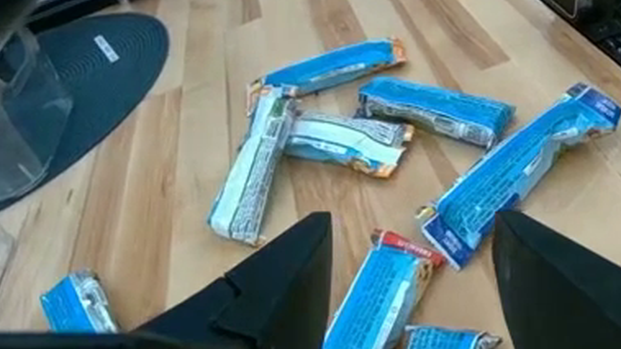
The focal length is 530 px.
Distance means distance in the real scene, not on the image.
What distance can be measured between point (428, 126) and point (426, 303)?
0.414 ft

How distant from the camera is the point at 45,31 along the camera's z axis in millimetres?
751

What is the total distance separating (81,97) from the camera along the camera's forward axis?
56.9 cm

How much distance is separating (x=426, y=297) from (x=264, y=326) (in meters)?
0.218

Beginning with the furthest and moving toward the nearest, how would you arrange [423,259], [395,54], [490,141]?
[395,54]
[490,141]
[423,259]

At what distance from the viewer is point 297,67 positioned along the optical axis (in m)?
0.432

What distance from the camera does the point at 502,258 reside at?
97 mm

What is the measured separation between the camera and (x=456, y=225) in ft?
0.911

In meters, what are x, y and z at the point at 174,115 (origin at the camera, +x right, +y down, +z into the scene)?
(-0.118, -0.053, 0.481)

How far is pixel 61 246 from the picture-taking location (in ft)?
1.327

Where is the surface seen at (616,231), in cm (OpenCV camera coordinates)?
(15.3, 2.9, 25.2)

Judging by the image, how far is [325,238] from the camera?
0.094 metres

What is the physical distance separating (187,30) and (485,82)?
1.209ft

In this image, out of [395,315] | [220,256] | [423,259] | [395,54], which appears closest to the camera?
[395,315]

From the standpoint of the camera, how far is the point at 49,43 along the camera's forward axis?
28.03 inches

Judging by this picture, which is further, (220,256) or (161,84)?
(161,84)

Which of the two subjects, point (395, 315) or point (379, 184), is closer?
point (395, 315)

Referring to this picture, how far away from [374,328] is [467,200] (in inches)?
3.37

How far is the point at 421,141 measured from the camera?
0.346 m

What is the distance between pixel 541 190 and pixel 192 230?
22.3 cm

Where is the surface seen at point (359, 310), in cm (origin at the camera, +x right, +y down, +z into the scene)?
(2.4, 6.5, 25.6)

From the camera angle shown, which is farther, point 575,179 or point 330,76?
point 330,76

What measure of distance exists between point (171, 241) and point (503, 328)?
0.727 feet
